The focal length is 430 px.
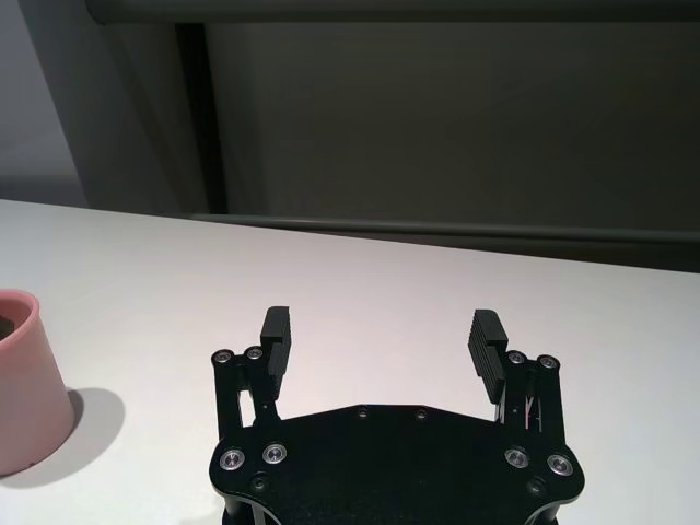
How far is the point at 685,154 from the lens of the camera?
842mm

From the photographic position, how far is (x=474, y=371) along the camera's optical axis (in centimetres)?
30.0

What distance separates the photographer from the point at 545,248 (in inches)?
34.03

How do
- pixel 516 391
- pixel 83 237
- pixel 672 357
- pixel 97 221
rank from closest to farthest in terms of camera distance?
pixel 516 391 → pixel 672 357 → pixel 83 237 → pixel 97 221

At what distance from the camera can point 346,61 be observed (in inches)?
32.40

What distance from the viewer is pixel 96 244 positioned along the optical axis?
1.537ft

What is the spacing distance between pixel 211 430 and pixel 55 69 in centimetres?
55.6

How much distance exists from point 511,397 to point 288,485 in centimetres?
7.2

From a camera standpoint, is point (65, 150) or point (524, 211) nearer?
point (65, 150)

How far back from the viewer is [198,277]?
41.0cm

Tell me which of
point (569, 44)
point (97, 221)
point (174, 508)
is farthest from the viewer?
point (569, 44)

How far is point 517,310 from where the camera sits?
0.362m

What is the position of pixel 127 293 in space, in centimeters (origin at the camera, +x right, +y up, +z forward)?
(-20.3, -2.4, 38.7)

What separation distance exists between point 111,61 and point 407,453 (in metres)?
0.776

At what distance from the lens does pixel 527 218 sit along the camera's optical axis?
94.8 cm

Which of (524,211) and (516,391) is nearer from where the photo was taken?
(516,391)

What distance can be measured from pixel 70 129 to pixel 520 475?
2.268 feet

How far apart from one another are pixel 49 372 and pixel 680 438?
14.40 inches

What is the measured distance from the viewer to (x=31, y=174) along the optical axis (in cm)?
62.0

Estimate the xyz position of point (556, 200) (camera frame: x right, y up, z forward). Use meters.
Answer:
(0.437, 0.143, 0.920)

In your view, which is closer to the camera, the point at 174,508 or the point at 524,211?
the point at 174,508

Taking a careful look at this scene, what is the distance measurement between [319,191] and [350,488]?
0.900m

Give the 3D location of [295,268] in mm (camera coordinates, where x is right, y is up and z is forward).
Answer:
(-55, -1, 423)
